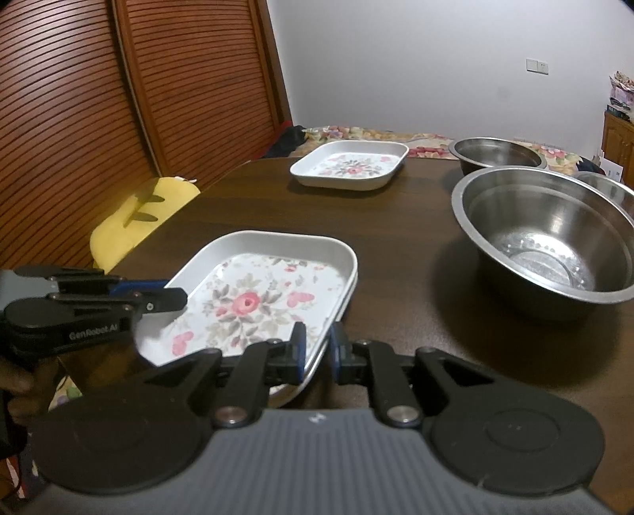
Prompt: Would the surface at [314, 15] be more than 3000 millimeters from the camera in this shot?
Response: no

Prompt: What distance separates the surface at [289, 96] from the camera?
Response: 2150 millimeters

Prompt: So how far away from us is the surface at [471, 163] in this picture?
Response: 273 millimeters

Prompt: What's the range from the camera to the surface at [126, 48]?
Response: 541 millimeters

